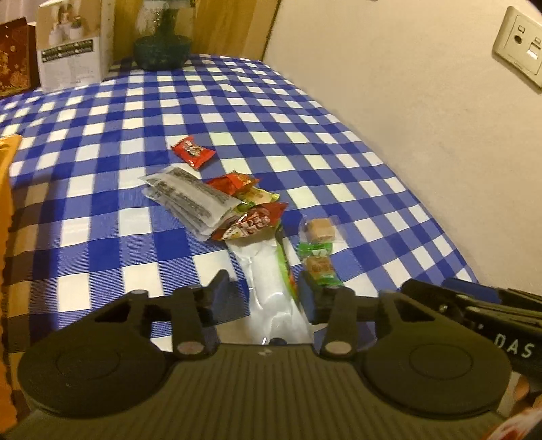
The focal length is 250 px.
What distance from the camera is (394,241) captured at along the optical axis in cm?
24.9

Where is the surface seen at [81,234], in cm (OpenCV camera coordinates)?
(-14.8, 1.6, 16.6)

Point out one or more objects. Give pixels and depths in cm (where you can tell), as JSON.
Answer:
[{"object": "green-wrapped snack", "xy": [318, 264], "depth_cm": 19.1}, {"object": "grey sachet", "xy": [190, 195], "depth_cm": 19.2}, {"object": "clear-wrapped brown cube", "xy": [320, 228]}, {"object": "small red candy", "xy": [192, 151], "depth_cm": 24.6}]

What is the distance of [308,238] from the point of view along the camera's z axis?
0.704 ft

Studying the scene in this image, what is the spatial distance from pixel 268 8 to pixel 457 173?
57.7 cm

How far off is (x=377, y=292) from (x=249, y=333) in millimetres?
119

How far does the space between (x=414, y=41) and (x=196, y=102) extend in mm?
348

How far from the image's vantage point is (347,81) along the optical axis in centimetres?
39.5

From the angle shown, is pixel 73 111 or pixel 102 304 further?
pixel 73 111

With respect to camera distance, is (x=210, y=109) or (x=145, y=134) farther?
(x=210, y=109)

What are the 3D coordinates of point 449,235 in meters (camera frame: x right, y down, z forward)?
(0.260, 0.030, 0.285)

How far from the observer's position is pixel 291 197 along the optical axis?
255 millimetres

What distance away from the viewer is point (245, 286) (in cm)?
17.8

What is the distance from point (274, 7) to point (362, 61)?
33.3 cm

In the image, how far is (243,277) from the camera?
183mm

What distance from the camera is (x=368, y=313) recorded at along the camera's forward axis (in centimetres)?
8.6

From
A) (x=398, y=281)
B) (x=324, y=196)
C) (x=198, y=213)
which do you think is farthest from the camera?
(x=324, y=196)

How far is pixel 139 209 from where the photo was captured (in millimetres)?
199
